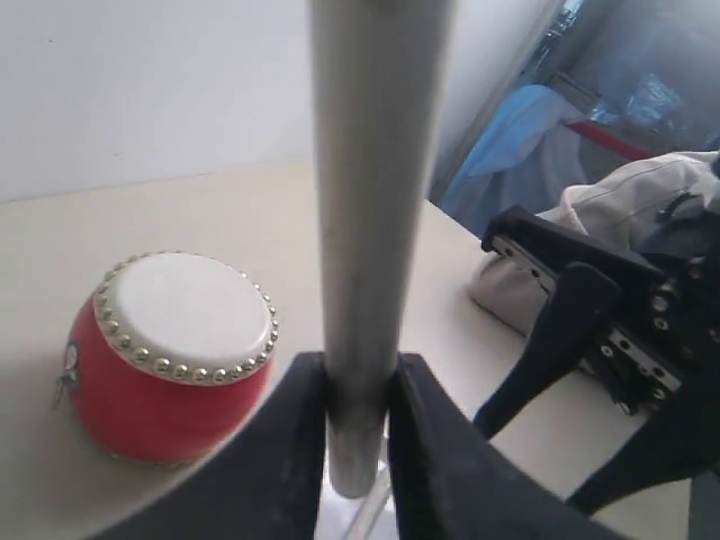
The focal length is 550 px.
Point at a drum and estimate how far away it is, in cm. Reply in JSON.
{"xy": [171, 343], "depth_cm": 34.0}
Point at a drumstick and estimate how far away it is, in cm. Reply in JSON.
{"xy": [378, 50], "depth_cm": 5.9}
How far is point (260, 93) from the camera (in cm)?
70.7
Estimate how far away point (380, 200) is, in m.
0.073
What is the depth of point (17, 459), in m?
0.349
